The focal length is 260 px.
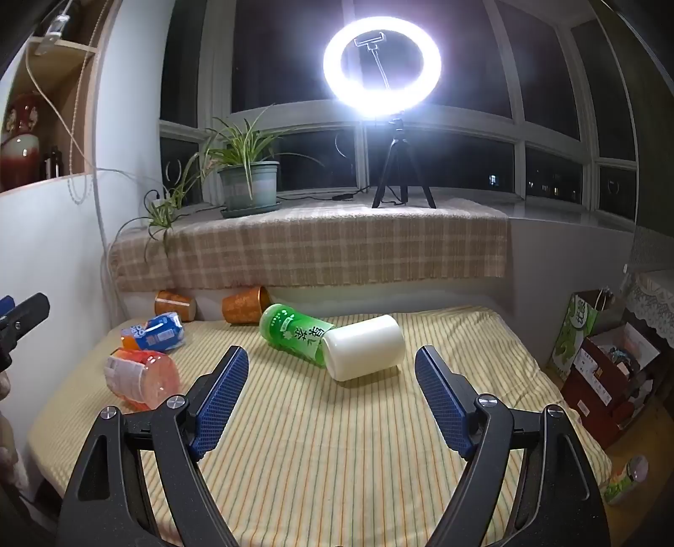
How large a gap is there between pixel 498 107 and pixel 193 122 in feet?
5.238

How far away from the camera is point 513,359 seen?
12.90 inches

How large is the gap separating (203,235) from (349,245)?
0.300 m

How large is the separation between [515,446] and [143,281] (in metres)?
0.708

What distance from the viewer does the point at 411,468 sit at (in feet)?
0.680

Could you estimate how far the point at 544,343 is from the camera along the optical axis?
1.793ft

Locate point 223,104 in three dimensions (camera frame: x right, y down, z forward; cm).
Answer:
(-55.9, -89.7, 101.4)

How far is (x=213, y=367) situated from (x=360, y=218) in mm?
369

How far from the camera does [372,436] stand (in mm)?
255

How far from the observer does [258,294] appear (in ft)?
1.638

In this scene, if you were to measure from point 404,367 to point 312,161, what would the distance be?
105.8cm

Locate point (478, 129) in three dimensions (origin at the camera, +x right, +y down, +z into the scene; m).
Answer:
(0.731, -0.757, 0.989)

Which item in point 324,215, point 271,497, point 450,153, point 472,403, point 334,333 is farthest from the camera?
point 450,153

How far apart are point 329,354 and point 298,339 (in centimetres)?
6.9

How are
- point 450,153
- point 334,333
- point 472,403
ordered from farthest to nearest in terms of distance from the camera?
1. point 450,153
2. point 334,333
3. point 472,403

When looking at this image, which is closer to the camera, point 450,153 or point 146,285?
point 146,285

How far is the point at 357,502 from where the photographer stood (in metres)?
0.178

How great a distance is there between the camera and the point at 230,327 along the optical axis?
50.2cm

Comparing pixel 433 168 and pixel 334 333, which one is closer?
pixel 334 333

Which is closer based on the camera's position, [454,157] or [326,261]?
[326,261]

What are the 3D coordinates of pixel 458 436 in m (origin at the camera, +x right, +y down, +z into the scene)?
(0.041, 0.052, 0.066)

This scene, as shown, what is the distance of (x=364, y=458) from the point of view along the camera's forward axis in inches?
8.98

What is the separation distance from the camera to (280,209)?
593mm
